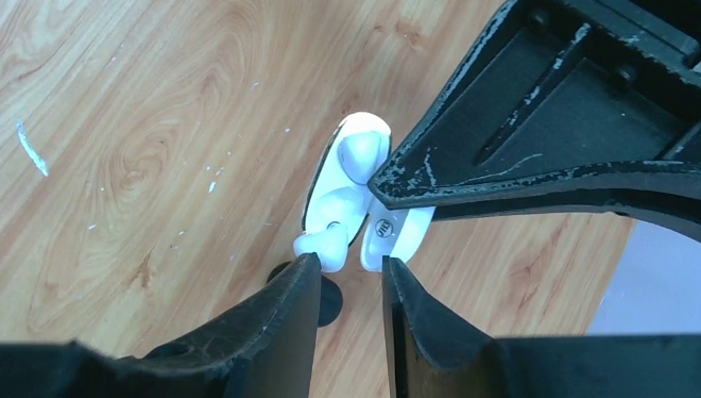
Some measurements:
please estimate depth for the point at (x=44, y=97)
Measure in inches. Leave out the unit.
11.0
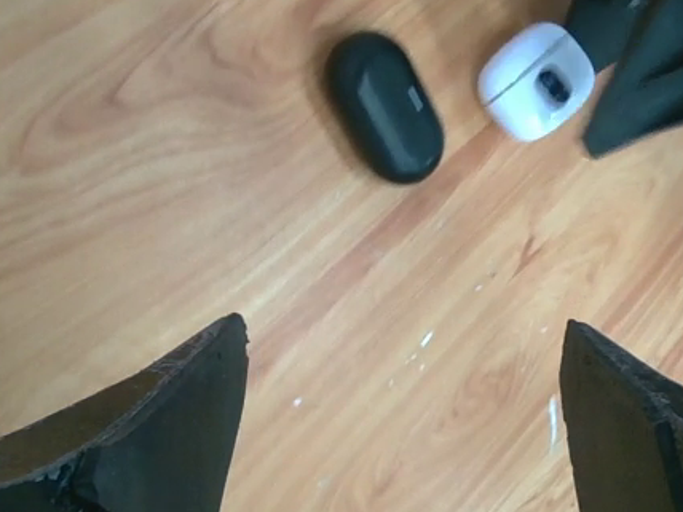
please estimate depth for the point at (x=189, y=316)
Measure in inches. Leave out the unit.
10.6
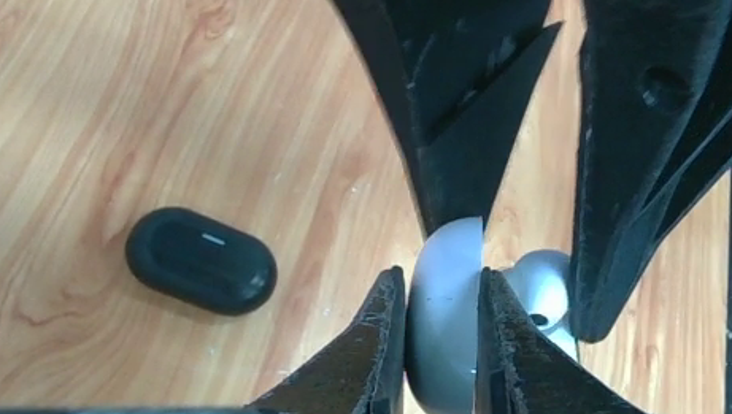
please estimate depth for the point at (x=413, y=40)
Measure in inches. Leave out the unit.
5.3
